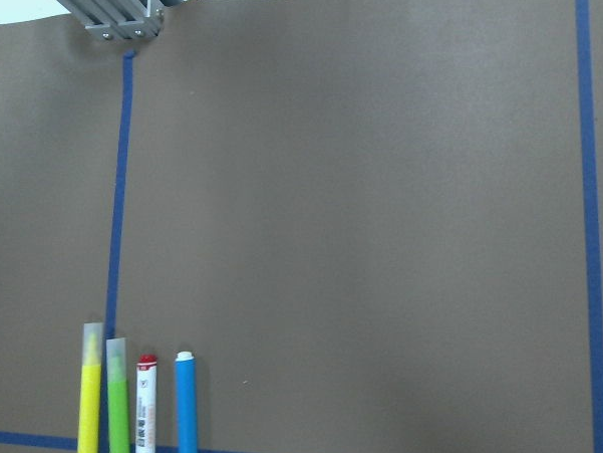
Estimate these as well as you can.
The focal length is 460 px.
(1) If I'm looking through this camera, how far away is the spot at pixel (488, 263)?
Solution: about 36.2 centimeters
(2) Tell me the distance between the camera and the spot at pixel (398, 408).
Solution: about 36.2 centimeters
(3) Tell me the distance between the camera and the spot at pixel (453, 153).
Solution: about 37.7 centimeters
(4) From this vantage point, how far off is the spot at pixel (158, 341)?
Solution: about 40.7 centimeters
